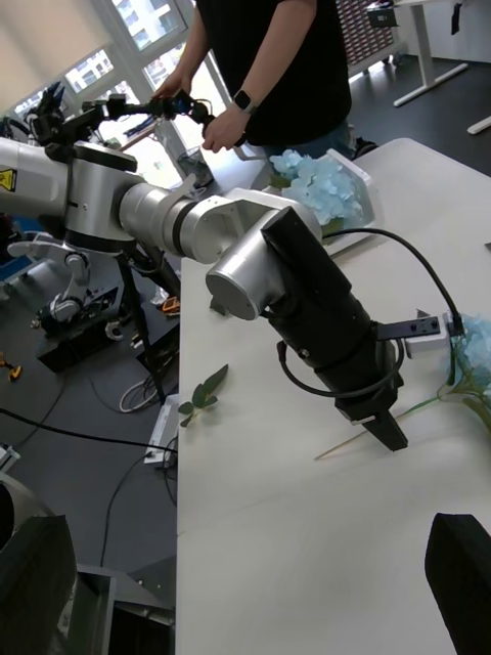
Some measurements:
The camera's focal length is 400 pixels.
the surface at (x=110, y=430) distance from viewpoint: 7 feet.
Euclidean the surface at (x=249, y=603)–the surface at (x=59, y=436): 7 feet.
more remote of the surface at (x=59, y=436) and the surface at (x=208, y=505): The surface at (x=59, y=436).
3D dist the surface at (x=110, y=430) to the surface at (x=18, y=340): 7 feet.
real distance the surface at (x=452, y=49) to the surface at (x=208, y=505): 14 feet.
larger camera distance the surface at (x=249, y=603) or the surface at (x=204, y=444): The surface at (x=204, y=444).
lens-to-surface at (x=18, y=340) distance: 12 feet.
